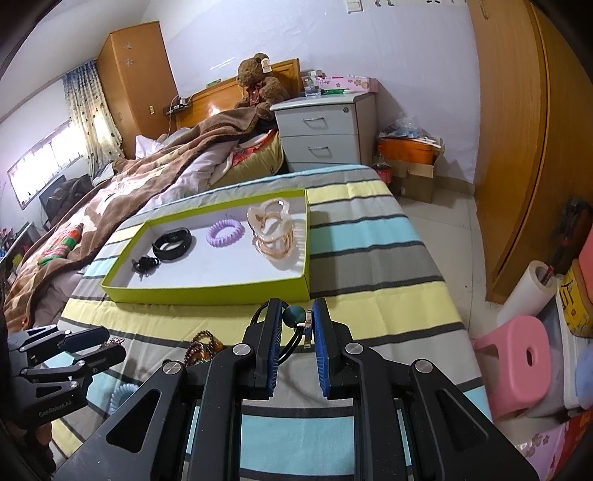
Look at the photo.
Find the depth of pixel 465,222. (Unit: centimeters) 91.1 centimeters
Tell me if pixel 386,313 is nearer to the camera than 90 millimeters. nope
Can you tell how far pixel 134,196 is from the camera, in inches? 27.7 inches
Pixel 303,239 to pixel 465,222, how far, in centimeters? 107.7 centimeters
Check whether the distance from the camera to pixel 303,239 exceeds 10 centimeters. yep
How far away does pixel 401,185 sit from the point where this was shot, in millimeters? 1071 millimeters
